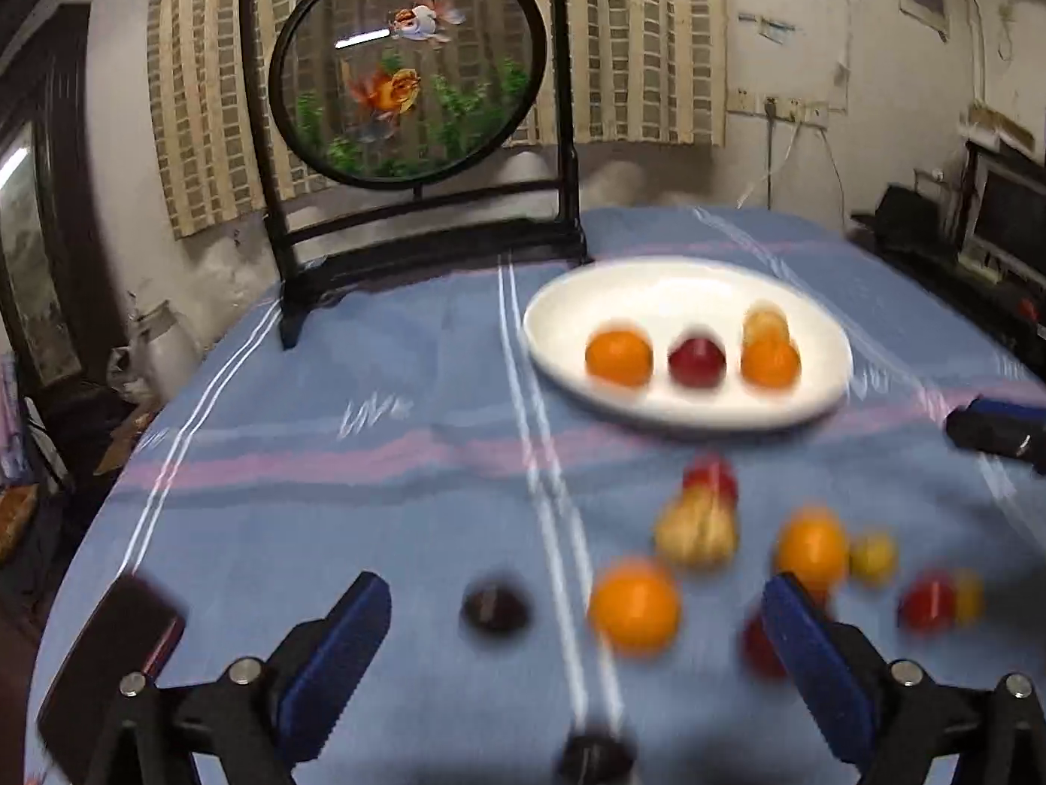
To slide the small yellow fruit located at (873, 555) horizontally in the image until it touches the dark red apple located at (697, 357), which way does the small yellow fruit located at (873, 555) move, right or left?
Left.

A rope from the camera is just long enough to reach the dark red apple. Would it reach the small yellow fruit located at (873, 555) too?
Yes.

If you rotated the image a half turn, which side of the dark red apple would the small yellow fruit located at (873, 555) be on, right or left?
Left.

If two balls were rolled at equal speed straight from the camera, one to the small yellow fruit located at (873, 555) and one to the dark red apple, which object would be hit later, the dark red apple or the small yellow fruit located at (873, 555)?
The dark red apple.

